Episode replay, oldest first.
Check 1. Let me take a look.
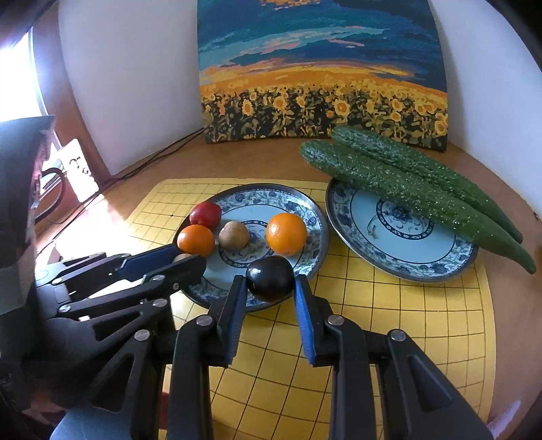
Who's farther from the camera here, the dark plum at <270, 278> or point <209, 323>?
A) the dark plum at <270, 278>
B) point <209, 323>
A
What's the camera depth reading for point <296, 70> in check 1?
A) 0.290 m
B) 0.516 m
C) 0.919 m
A
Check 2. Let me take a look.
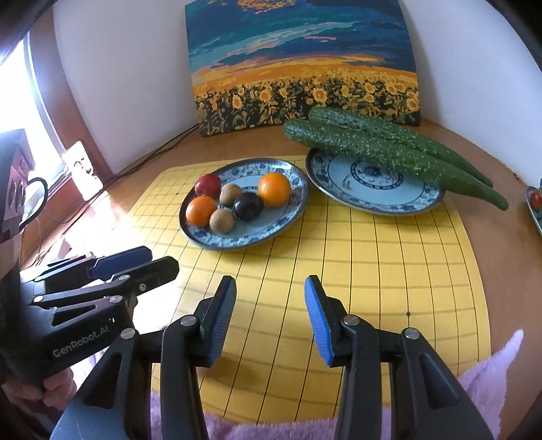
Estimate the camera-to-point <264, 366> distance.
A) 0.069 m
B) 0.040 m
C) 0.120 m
C
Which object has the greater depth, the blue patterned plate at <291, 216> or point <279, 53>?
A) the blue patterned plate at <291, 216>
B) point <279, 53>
B
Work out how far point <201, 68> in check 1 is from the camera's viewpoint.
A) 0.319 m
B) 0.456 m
A
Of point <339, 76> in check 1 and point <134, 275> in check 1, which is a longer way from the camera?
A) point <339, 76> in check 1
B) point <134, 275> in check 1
A
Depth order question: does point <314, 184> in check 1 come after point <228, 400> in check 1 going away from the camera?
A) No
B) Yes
B
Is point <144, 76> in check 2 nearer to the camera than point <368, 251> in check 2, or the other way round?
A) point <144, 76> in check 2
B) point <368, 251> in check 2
B
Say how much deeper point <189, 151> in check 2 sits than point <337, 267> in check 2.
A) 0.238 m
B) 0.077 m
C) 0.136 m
A
